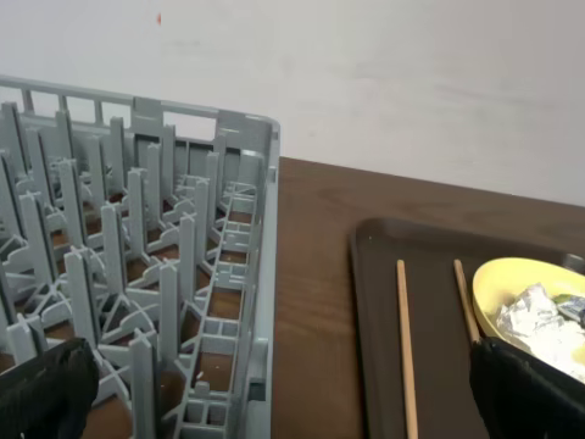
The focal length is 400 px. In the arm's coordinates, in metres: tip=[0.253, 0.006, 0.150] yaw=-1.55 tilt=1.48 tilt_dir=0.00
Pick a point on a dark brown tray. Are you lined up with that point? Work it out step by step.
Dark brown tray: at (388, 239)
Spot straight below the gripper: below the picture
Gap right in the picture ≈ 0.148 m
Gap up in the picture ≈ 0.305 m
Picture right, in the arm's axes = (cos(yaw), sin(yaw)) = (cos(-1.55), sin(-1.55)) = (0.021, -1.000)
Picture up, in the arm's axes = (-sin(yaw), cos(yaw)) = (1.000, 0.021)
Move = gap right * picture right + gap up * picture up = 0.148 * (0.021, -1.000) + 0.305 * (1.000, 0.021) = (0.308, -0.142) m
New position = tip + move = (0.253, 0.006) + (0.308, -0.142) = (0.561, -0.136) m
Distance to move = sqrt(0.308^2 + (-0.142)^2) = 0.339 m
Lined up (within 0.02 m)? 0.339 >= 0.02, so no
